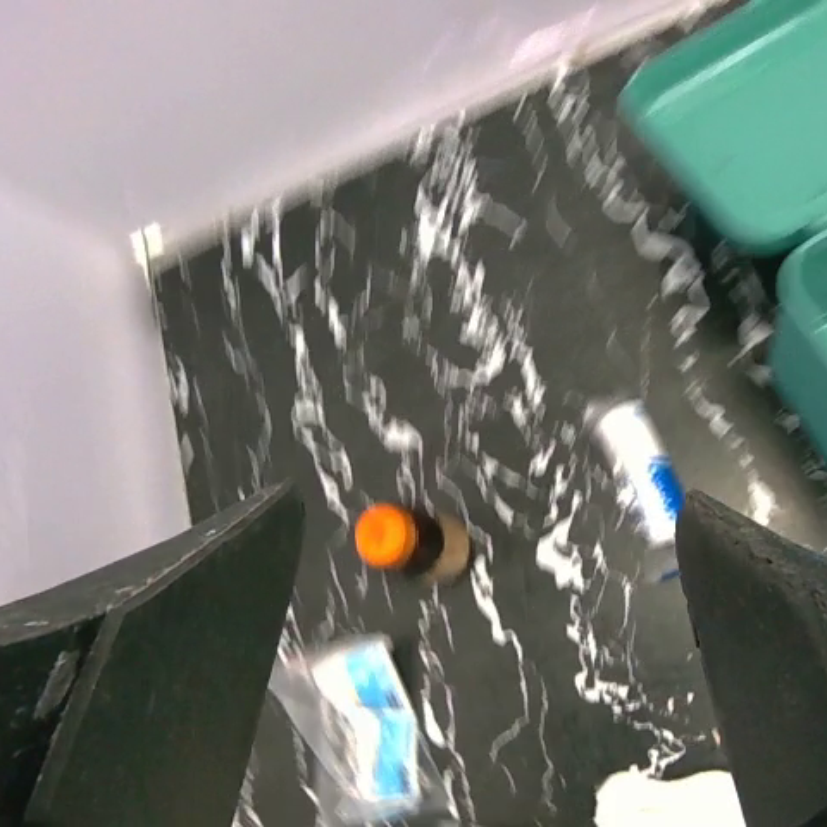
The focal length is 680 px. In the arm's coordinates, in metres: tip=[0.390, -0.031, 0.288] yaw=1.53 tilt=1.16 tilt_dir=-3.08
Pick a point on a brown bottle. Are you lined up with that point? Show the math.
Brown bottle: at (409, 541)
Where the gripper would land if lowered vertically: (600, 571)
Offset right in the picture ≈ -0.091 m
Offset up in the picture ≈ 0.011 m
Picture right, in the arm's axes = (cos(yaw), sin(yaw)) = (cos(1.53), sin(1.53)) = (0.041, 0.999)
Picture up, in the arm's axes = (-sin(yaw), cos(yaw)) = (-0.999, 0.041)
Move = offset right · picture right + offset up · picture up = -0.091 · (0.041, 0.999) + 0.011 · (-0.999, 0.041) = (-0.015, -0.090) m
Goal = tip + move = (0.390, -0.031) + (-0.015, -0.090) = (0.375, -0.121) m
Distance to move = √((-0.015)² + (-0.090)²) = 0.091 m
Lined up (within 0.02 m)? 0.091 ≥ 0.02, so no
